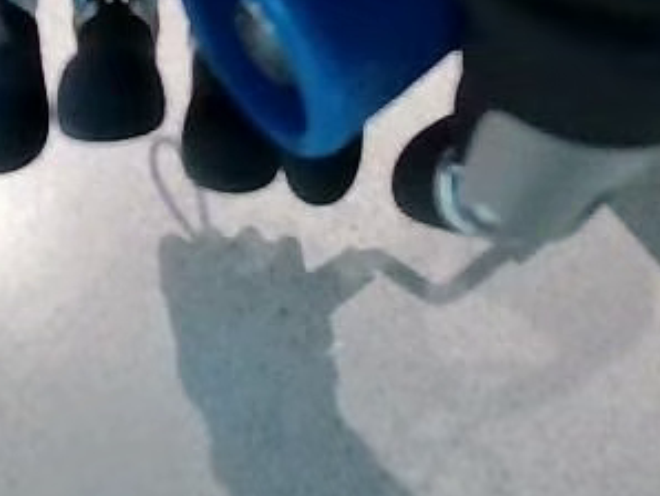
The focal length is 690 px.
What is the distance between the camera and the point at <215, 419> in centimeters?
38.3 centimetres
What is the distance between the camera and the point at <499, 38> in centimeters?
10.0 centimetres
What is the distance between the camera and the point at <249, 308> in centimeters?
40.3 centimetres
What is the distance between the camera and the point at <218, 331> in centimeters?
39.4 centimetres
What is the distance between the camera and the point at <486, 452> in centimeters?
43.2 centimetres
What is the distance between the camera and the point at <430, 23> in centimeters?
10.5 centimetres
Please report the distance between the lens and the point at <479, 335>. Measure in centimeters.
44.7 centimetres
